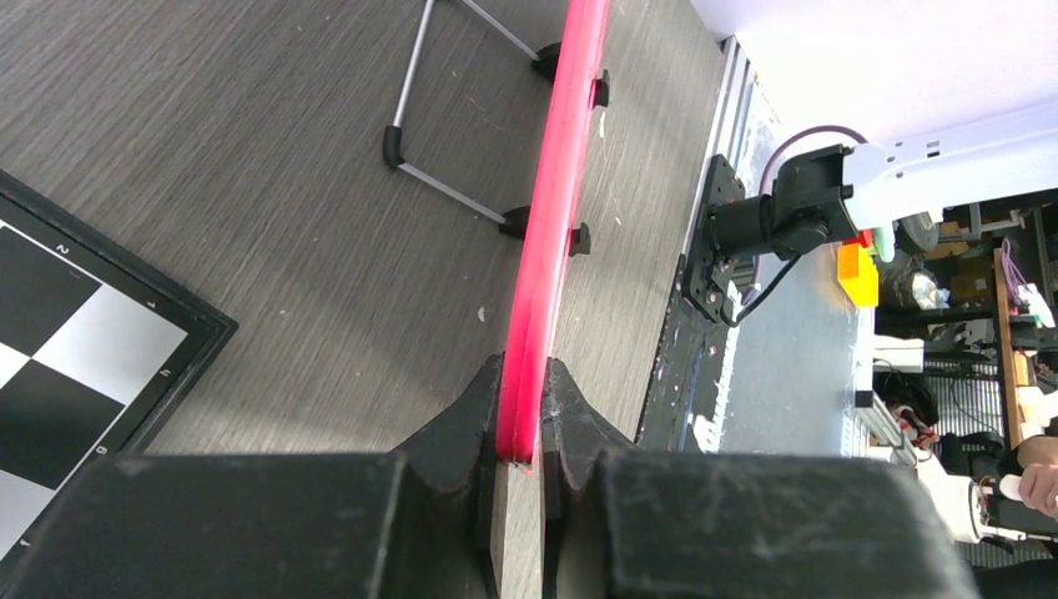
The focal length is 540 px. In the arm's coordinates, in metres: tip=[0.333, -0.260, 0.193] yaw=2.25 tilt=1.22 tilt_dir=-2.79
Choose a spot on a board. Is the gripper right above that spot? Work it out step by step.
Board: at (111, 337)
Where the gripper would land: (299, 394)
Error right in the image ≈ -0.083 m
Error up in the image ≈ 0.018 m
Image right, in the arm's axes = (cos(yaw), sin(yaw)) = (cos(2.25), sin(2.25)) = (-0.628, 0.778)
Image up, in the arm's axes = (-sin(yaw), cos(yaw)) = (-0.778, -0.628)
Move = error right * image right + error up * image up = -0.083 * (-0.628, 0.778) + 0.018 * (-0.778, -0.628) = (0.038, -0.076) m
New position = tip + move = (0.333, -0.260) + (0.038, -0.076) = (0.371, -0.336) m
Distance to move = sqrt(0.038^2 + (-0.076)^2) = 0.085 m
Lined up (within 0.02 m)? 0.085 >= 0.02, so no
